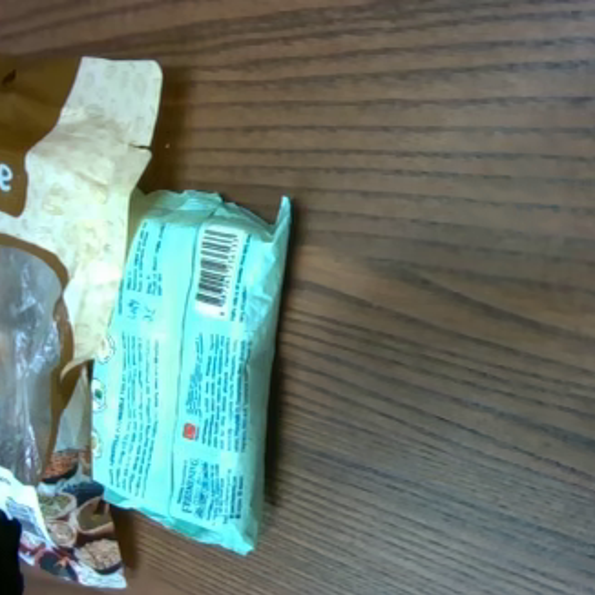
Prompt: Where would the brown snack pouch land, bottom or top, once the image is given a quarter-turn counterclockwise? Return JSON.
Response: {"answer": "bottom"}

Prompt: In a horizontally mirrored copy of this shot, the teal packet at pixel <185, 354> sits on which side of the brown snack pouch, left or right? Return JSON.
Response: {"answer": "left"}

Prompt: If an object sitting exactly at the photo's centre swapped places with the teal packet at pixel <185, 354>, which way would the teal packet at pixel <185, 354> move, left or right? Return JSON.
Response: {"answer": "right"}

